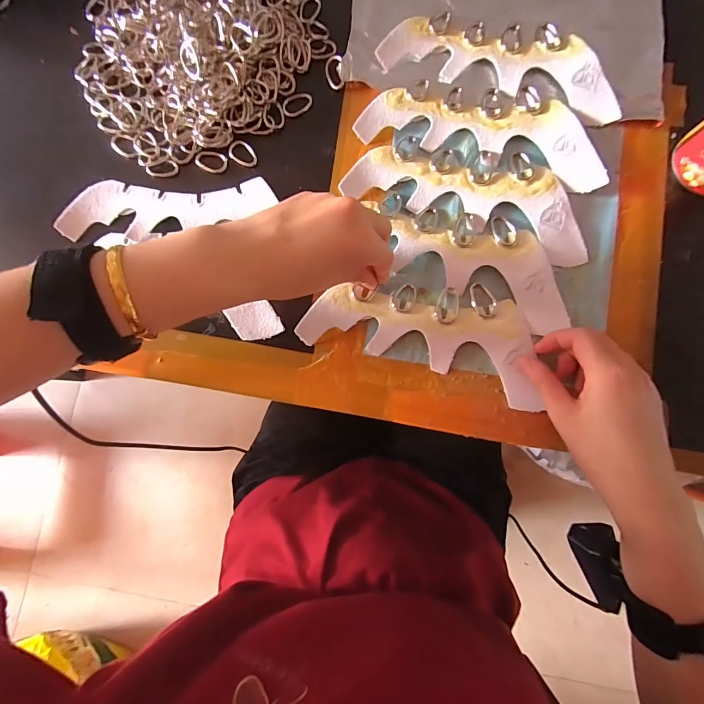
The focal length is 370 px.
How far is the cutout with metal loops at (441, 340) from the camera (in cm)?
31.9
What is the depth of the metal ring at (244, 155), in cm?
34.1
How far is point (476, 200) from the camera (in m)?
0.328
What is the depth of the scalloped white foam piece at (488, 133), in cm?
33.7
